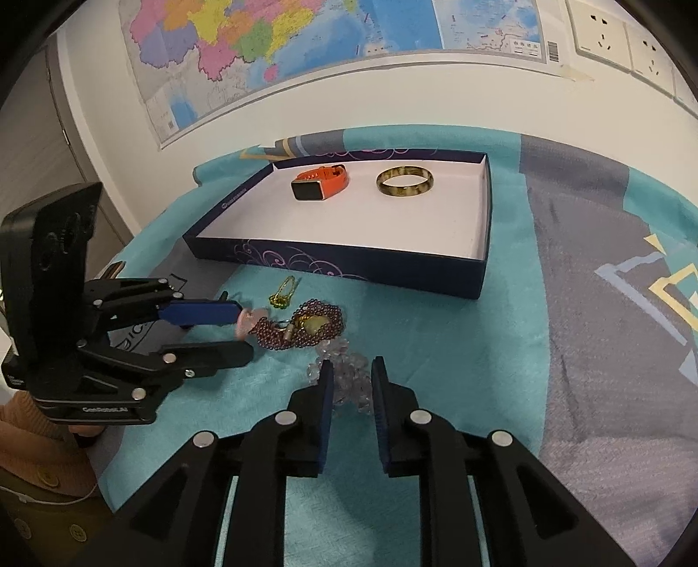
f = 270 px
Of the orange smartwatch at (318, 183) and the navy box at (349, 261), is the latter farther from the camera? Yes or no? No.
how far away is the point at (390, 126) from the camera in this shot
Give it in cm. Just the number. 31.8
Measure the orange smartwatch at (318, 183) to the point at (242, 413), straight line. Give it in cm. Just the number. 22.9
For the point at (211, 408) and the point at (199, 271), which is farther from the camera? point at (199, 271)
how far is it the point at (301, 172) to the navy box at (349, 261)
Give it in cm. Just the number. 23.4
